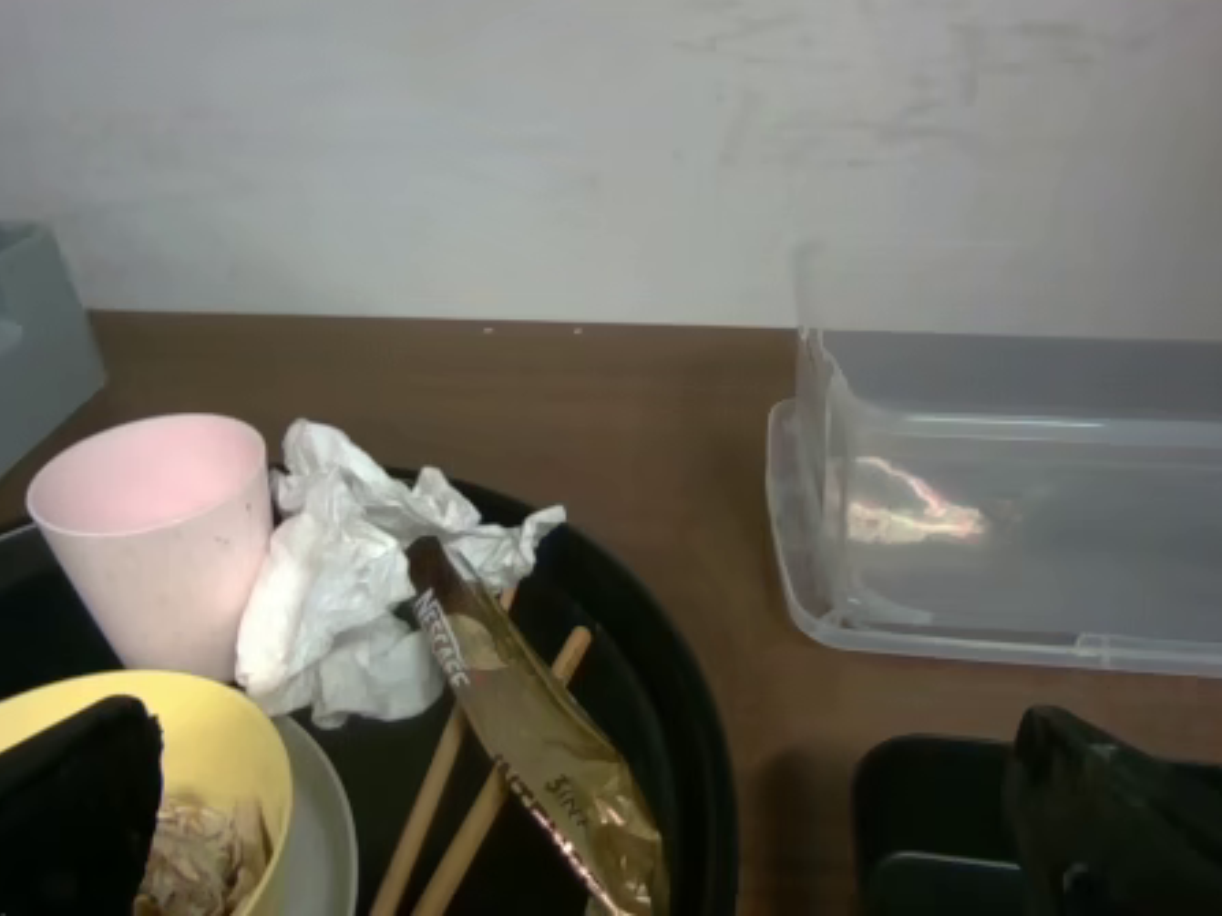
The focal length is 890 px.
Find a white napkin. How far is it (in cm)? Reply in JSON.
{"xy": [332, 654], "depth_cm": 31.3}
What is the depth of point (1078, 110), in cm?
52.3
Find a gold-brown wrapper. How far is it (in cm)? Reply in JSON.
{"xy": [569, 777], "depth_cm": 26.2}
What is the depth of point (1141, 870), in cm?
7.3
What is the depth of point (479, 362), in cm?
58.3
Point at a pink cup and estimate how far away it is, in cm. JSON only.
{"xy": [151, 496], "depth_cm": 33.4}
